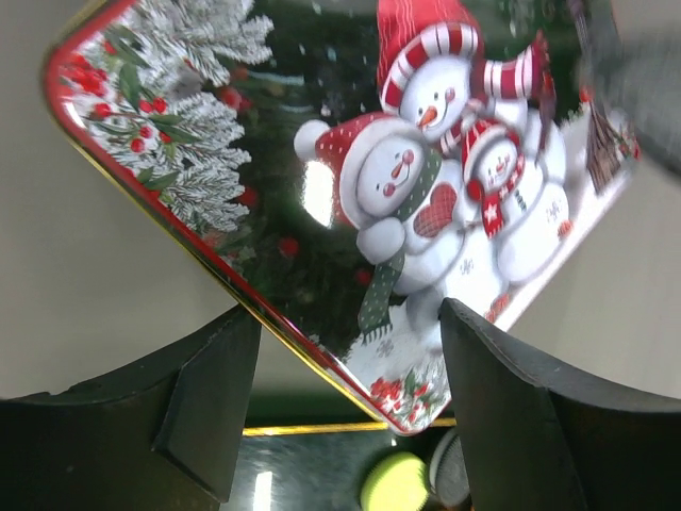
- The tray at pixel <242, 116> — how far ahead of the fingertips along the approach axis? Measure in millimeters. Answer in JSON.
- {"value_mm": 9}
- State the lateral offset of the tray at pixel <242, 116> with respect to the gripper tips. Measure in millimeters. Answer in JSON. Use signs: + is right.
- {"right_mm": -26}
